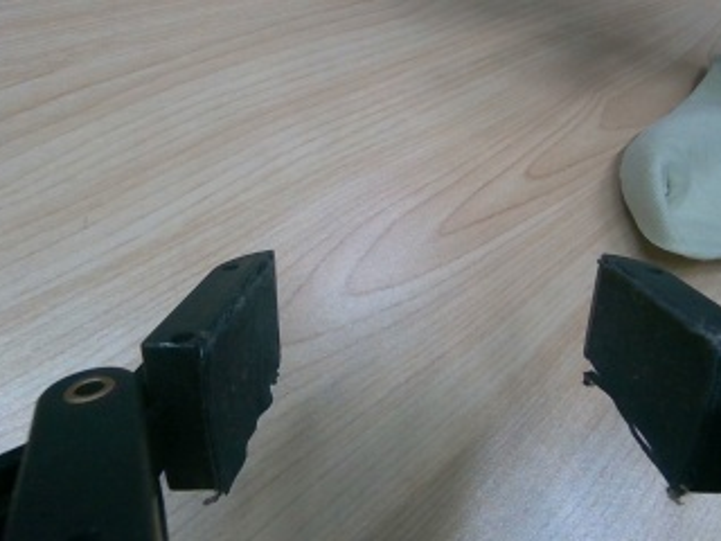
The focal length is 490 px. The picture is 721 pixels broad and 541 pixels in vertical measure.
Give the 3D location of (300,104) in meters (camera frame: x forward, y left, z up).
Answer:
(0.187, 0.022, 0.063)

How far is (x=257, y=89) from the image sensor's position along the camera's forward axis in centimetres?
18.9

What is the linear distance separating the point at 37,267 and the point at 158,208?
0.113 feet

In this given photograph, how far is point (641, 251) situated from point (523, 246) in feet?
0.149

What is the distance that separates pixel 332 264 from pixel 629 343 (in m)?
0.084

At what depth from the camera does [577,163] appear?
7.56 inches

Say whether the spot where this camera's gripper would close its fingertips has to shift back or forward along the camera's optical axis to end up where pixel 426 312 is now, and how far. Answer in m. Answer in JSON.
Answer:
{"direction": "forward", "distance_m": 0.027}

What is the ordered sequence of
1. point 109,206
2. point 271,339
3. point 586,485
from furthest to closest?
point 109,206 > point 586,485 > point 271,339

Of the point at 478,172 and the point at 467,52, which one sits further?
the point at 467,52

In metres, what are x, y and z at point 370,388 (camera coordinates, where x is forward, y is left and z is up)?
(0.124, -0.003, -0.030)

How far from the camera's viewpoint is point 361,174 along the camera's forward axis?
169 millimetres

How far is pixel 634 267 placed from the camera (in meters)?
0.088

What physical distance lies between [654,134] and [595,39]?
10.1 centimetres

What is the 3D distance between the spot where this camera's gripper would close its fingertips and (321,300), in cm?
3.7

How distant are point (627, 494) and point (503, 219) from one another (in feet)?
0.295

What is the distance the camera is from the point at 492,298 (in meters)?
0.146

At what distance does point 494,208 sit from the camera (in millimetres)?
169

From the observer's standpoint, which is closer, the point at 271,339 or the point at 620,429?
the point at 271,339

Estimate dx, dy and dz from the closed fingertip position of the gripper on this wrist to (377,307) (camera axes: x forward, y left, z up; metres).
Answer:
(0.026, 0.012, -0.003)

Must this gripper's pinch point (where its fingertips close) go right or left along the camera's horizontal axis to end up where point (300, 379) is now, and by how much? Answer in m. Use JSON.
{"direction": "left", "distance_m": 0.031}

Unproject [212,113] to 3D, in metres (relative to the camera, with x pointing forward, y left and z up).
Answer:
(0.177, 0.052, 0.056)

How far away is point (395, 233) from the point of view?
15.6 cm

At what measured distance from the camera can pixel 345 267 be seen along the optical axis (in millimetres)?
145

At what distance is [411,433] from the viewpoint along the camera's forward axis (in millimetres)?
119

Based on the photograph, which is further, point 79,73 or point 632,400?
point 79,73

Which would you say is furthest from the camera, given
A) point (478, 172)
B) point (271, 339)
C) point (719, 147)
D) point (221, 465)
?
point (719, 147)

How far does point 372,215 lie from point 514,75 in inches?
4.69
